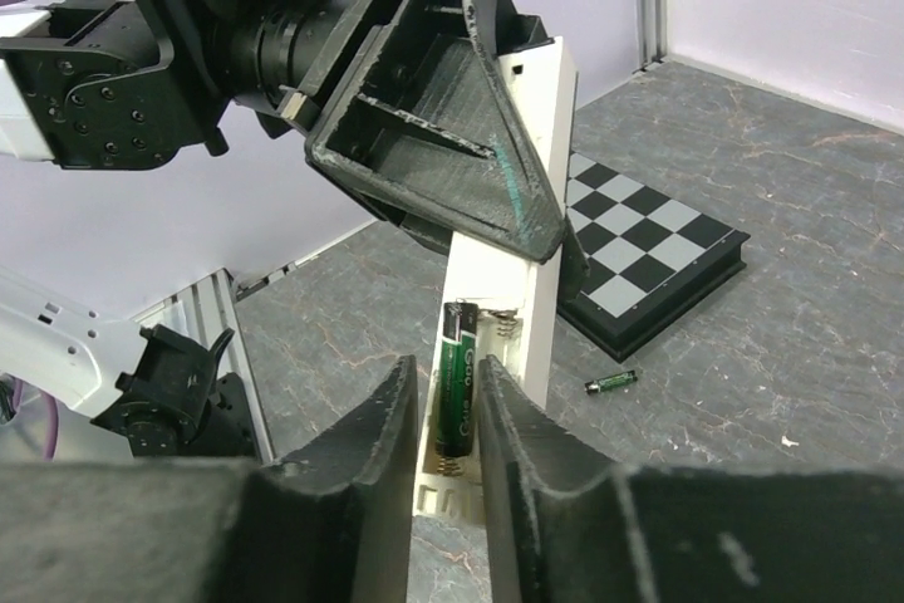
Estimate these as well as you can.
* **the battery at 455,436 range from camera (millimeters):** 147
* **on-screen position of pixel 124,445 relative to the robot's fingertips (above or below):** below
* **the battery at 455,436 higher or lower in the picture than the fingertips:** lower
